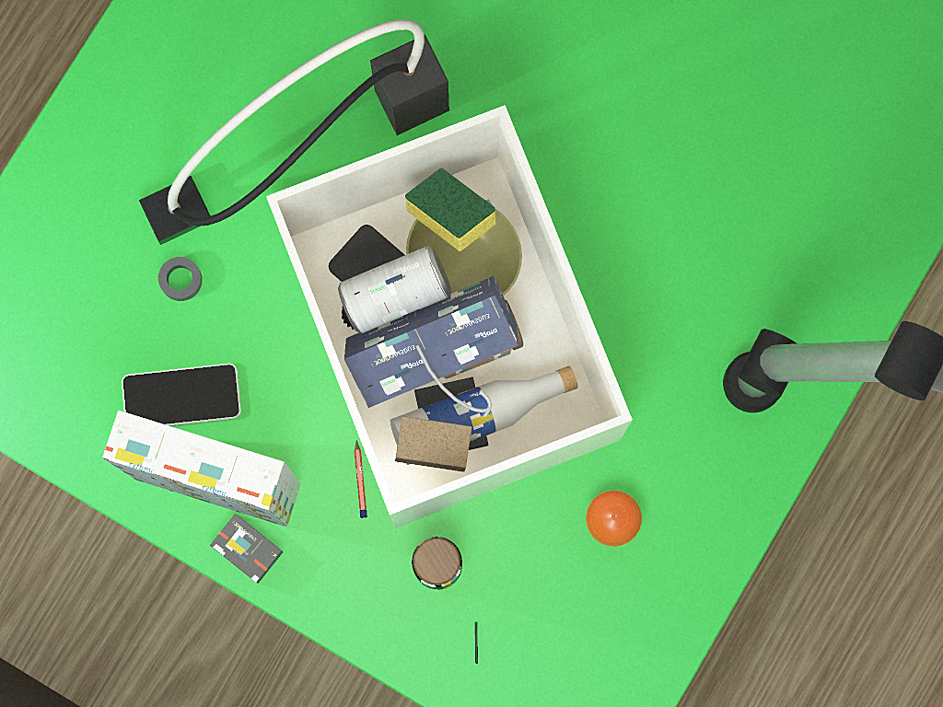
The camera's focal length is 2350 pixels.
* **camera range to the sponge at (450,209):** 2.81 metres.
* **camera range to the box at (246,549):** 2.88 metres.
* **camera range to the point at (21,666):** 3.49 metres.
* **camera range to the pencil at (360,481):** 2.91 metres.
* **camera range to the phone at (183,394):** 2.92 metres.
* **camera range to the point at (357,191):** 2.85 metres.
